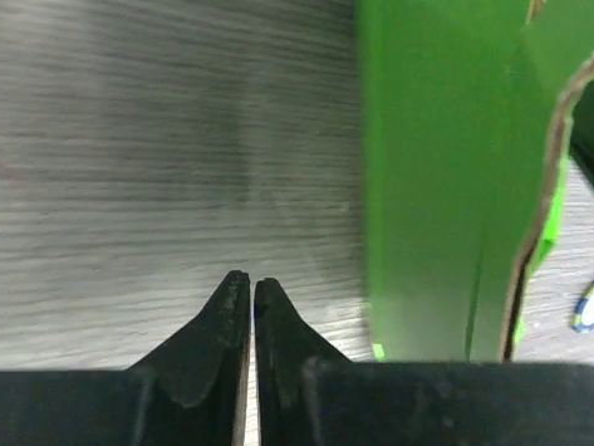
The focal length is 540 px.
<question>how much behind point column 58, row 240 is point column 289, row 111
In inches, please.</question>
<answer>about 0.9 inches</answer>
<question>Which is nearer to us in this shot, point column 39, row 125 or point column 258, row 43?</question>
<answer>point column 39, row 125</answer>
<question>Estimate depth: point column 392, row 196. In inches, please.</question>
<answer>about 6.7 inches</answer>
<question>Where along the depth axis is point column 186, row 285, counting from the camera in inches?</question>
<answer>about 6.3 inches</answer>
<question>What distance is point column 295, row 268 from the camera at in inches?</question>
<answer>about 7.2 inches</answer>
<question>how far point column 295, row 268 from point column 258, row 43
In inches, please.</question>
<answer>about 3.0 inches</answer>
